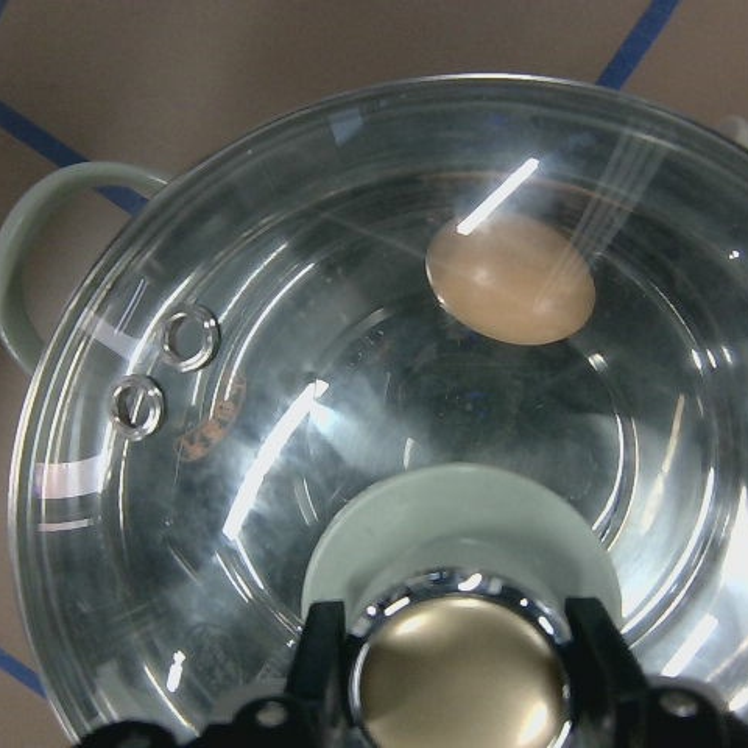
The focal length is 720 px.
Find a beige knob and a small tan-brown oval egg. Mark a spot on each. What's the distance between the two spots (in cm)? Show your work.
Beige knob: pixel (460, 670), depth ≈ 13.1 cm
Small tan-brown oval egg: pixel (511, 279), depth ≈ 21.2 cm
Offset across the image ≈ 8.4 cm
Depth offset = 21.2 − 13.1 = 8.1 cm
Distance = √(offset across the image² + depth offset²) = √(8.4² + 8.1²) = 11.7 cm
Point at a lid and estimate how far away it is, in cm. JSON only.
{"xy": [282, 342], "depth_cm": 20.9}
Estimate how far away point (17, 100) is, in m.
0.31
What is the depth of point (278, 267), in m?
0.20
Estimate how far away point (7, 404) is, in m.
0.34
